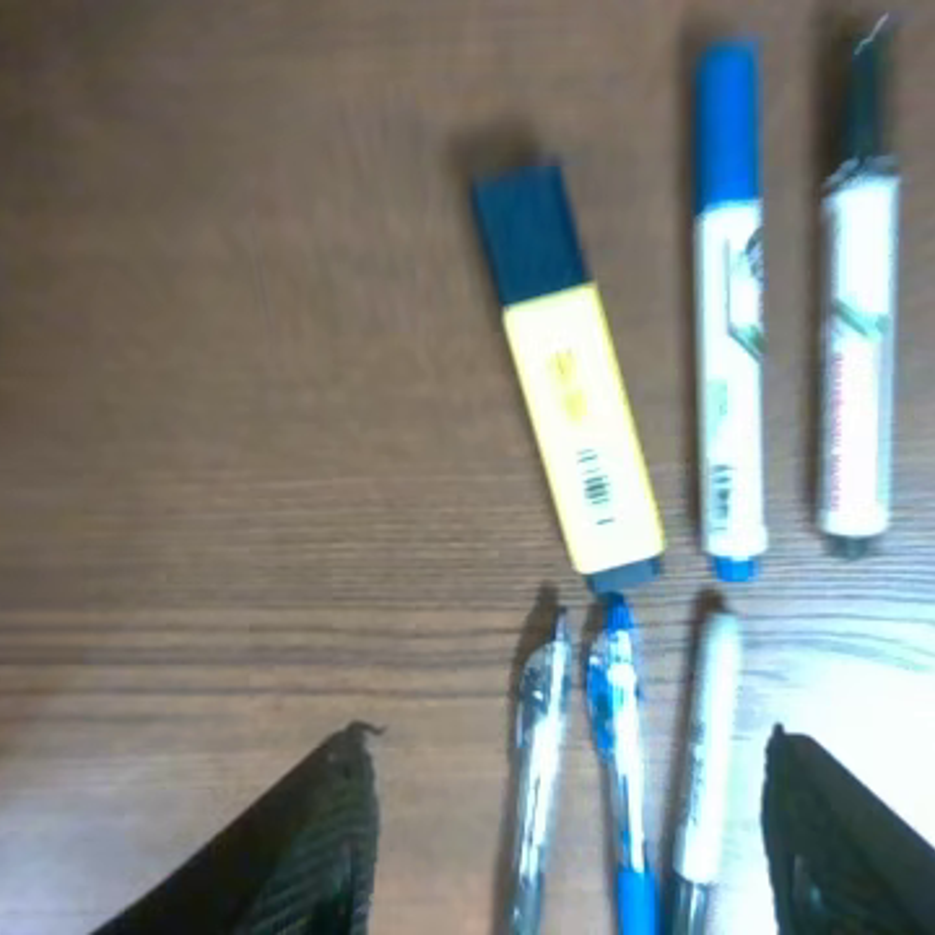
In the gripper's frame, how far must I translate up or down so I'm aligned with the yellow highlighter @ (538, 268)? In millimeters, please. You'd move 28 mm up.
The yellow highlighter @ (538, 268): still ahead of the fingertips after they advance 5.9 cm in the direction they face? yes
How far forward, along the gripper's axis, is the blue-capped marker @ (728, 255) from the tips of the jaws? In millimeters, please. About 147 mm.
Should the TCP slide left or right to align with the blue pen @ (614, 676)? The blue pen @ (614, 676)? right.
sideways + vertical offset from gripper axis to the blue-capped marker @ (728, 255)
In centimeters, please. Move the gripper 3.9 cm to the right and 3.0 cm up.
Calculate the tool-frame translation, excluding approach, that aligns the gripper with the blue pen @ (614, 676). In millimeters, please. To center the blue pen @ (614, 676) on the tool axis, the gripper moves 11 mm to the right and 88 mm down.
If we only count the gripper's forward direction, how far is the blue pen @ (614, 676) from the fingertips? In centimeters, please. Roughly 12.7 cm ahead of the tips.
